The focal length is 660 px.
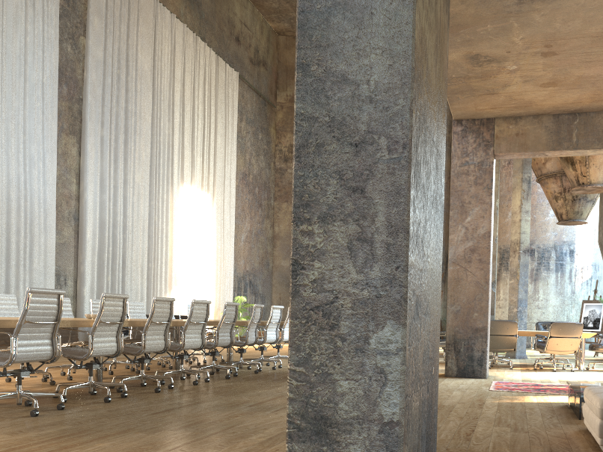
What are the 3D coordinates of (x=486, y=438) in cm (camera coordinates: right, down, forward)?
(133, 151, 450)

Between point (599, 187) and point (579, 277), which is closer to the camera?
point (599, 187)

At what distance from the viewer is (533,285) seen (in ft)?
72.3

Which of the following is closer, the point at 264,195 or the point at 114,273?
the point at 114,273

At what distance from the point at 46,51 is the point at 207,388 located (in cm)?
891

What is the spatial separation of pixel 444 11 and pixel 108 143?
12.9 m

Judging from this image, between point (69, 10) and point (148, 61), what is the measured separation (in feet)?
9.02

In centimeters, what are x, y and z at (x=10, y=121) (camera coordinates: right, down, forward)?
(-522, -183, 1243)

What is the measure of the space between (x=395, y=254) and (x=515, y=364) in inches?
461

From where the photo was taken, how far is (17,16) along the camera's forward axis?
12833 millimetres

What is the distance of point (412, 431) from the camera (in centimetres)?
247

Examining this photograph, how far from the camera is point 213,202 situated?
20.2 m

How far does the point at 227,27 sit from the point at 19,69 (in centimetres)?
1034

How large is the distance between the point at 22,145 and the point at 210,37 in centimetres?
947

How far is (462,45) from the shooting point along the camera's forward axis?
7.55m

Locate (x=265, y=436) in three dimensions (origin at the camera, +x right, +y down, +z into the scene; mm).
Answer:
(-256, 1457, 4419)

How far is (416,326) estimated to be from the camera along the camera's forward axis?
100 inches

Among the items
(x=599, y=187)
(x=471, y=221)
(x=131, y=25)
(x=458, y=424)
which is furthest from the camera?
(x=131, y=25)

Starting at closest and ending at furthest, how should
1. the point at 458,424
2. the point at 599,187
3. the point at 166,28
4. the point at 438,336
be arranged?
the point at 438,336, the point at 458,424, the point at 599,187, the point at 166,28

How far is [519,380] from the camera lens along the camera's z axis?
30.4 feet

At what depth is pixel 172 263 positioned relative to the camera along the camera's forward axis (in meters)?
17.6

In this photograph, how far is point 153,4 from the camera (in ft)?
57.2

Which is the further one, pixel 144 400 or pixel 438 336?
pixel 144 400
